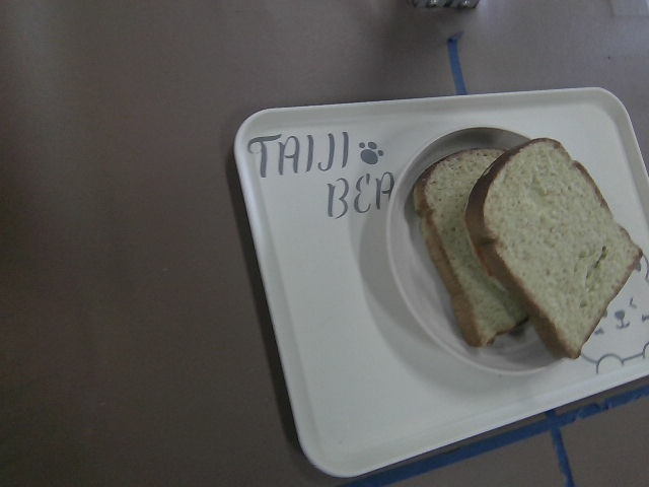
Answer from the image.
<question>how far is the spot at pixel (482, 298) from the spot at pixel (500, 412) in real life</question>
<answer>approximately 9.4 cm</answer>
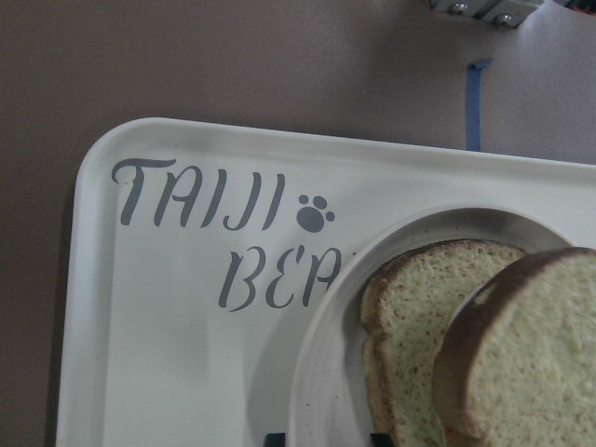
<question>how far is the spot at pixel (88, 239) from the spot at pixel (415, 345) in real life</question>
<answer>approximately 15.6 cm</answer>
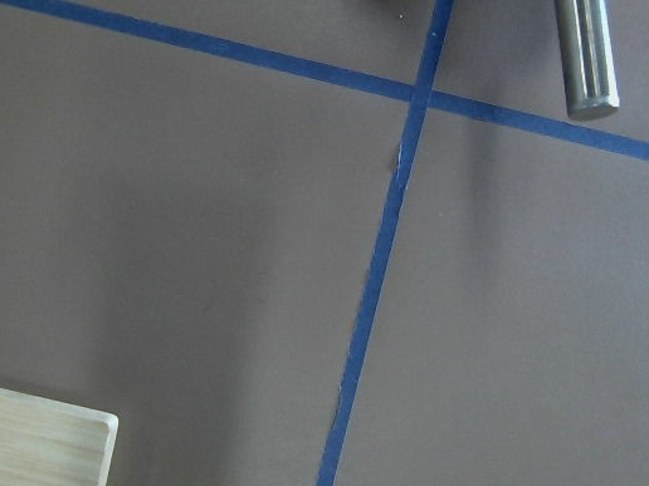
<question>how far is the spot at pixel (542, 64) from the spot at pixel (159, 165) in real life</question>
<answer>approximately 23.3 cm</answer>
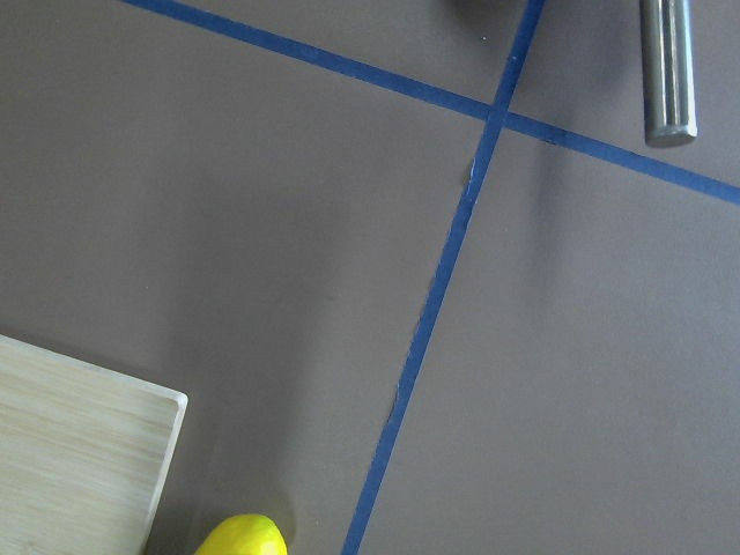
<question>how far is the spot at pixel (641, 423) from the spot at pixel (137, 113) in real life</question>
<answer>approximately 37.2 cm</answer>
